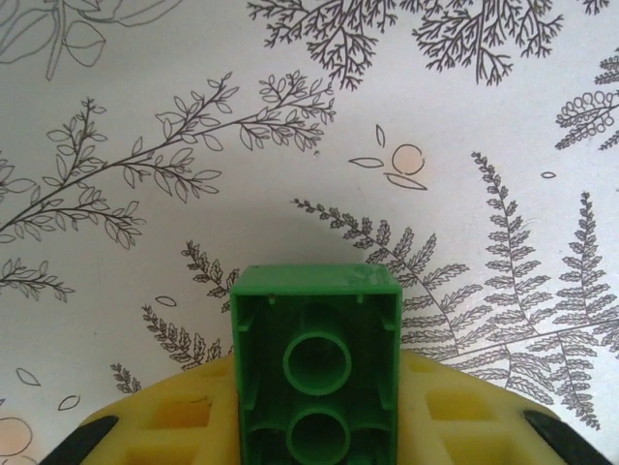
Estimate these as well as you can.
Question: Please estimate how far the spot at pixel (6, 271) lies from the spot at pixel (389, 111). I need it in mm. Answer in a sentence.
Answer: That's roughly 102 mm.

Question: Give me the direct distance from the spot at pixel (163, 331) to the spot at pixel (264, 403). I need it in mm. Tell me briefly.
Answer: roughly 33 mm

Question: The spot at pixel (34, 125) from the spot at pixel (131, 190), distance, in mm? Answer in a sentence.
Answer: It comes to 27 mm.

Question: So how far away from us is the spot at pixel (6, 271) in this picture, in mm? Answer in a sentence.
Answer: That's 93 mm.

Question: What's the distance from my viewpoint to the spot at pixel (163, 331), in mm? Answer in a sentence.
Answer: The depth is 95 mm.

Question: How far does the spot at pixel (294, 80) lie from the point of view of this shot, in mm? Tell me briefly.
Answer: 86 mm or so.

Question: What depth does the camera see the spot at pixel (264, 403) at, in mm? Tell me briefly.
Answer: Close to 81 mm.

